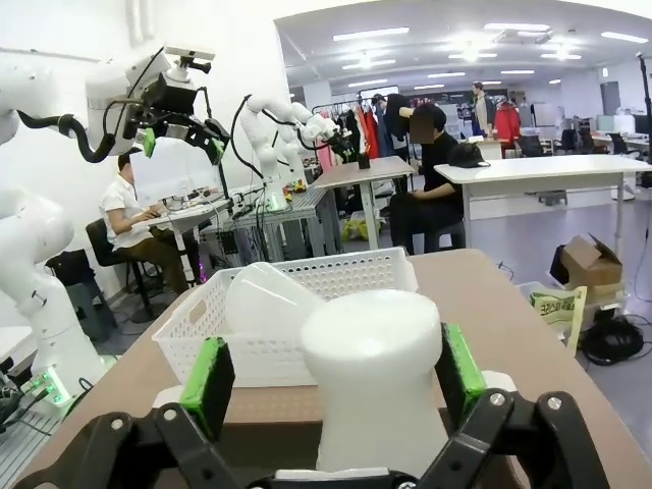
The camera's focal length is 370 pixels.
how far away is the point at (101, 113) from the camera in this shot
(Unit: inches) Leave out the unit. 19.9
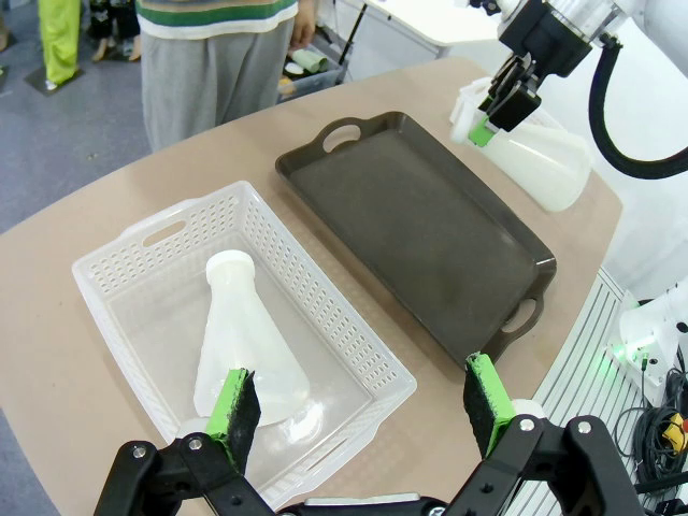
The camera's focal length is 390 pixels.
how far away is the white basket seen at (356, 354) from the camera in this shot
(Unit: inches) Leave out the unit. 15.5
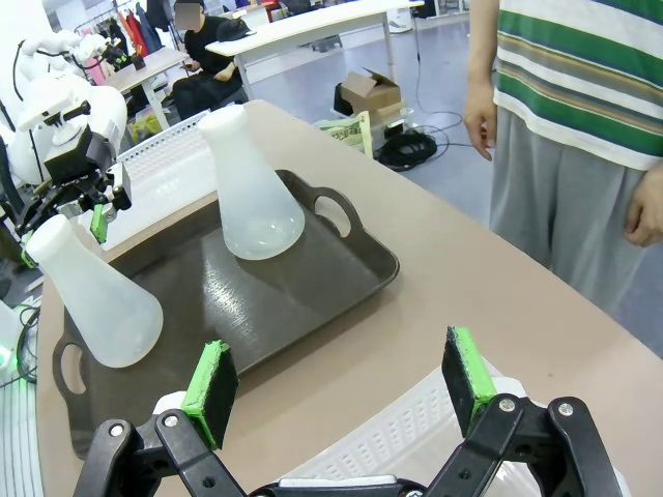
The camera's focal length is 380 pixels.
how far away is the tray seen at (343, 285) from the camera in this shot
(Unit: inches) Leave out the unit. 15.6
